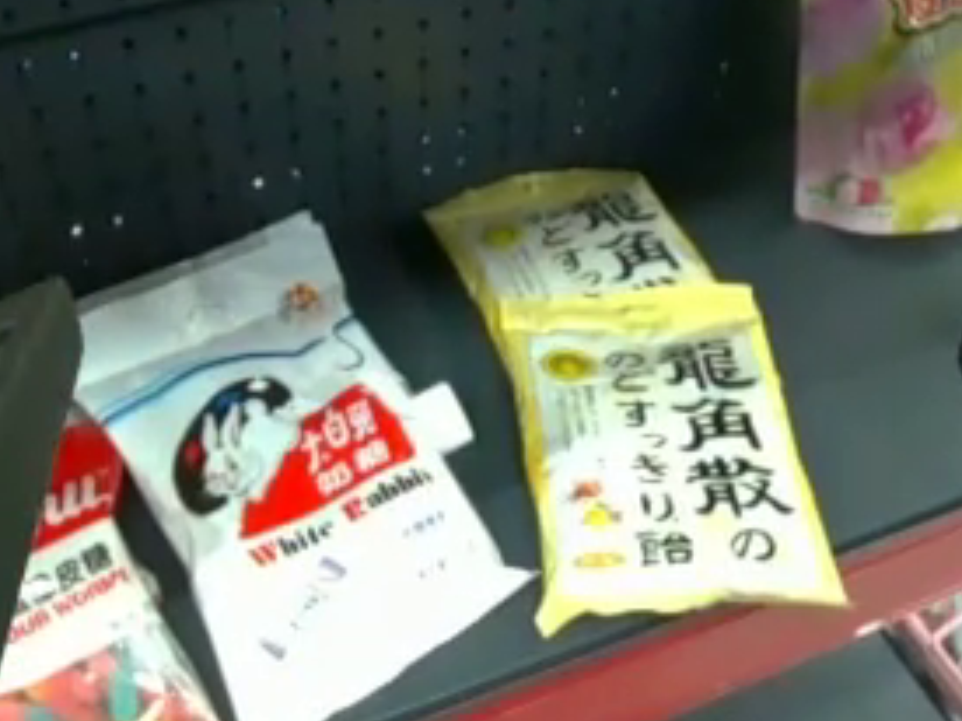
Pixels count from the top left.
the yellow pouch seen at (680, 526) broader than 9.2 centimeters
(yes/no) Yes.
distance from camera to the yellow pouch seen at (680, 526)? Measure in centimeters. ~49.5 centimeters.
